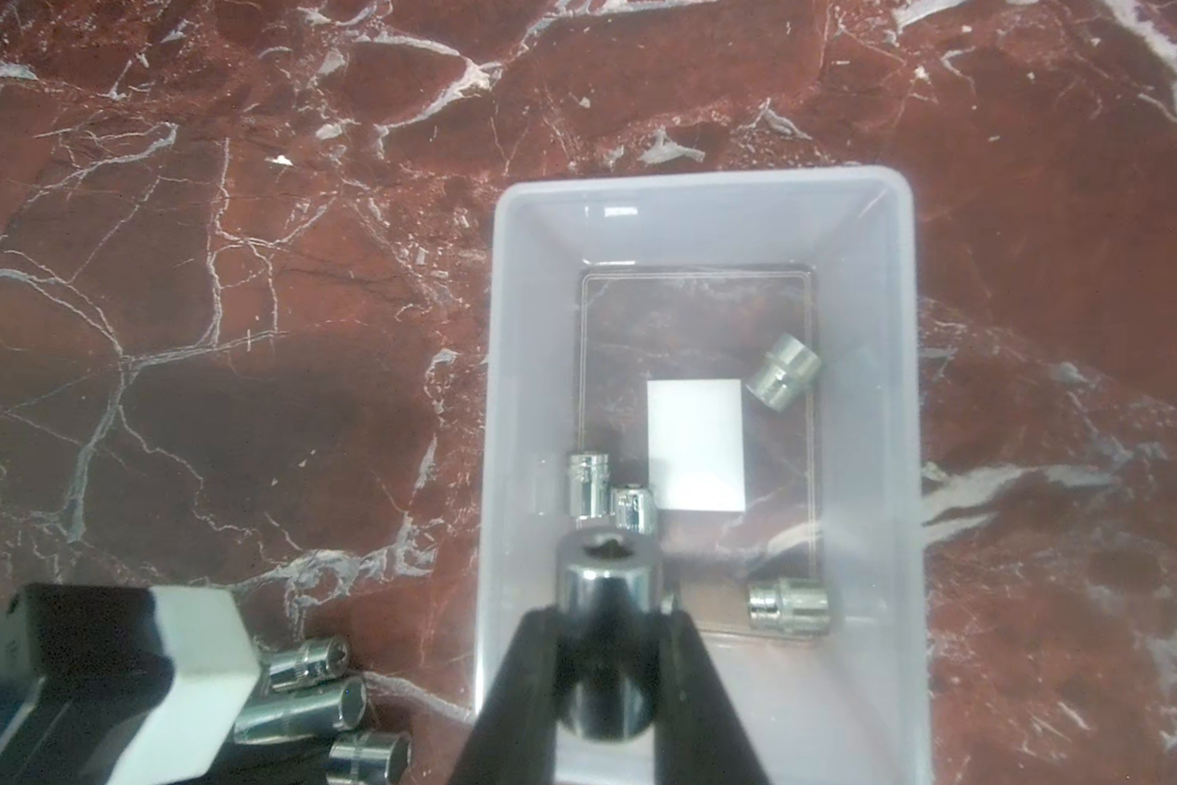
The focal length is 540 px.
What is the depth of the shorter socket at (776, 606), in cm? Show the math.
Real size ~ 2.7 cm
Opposite edges: (747, 606), (828, 606)
Apparent size = 828 - 747 = 81 px
Distance from the camera = focal length * real size / apparent size = 540 * 2.7 / 81 = 18.0 cm
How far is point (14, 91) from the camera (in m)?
0.291
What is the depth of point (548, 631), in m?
0.086
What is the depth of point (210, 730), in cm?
12.9
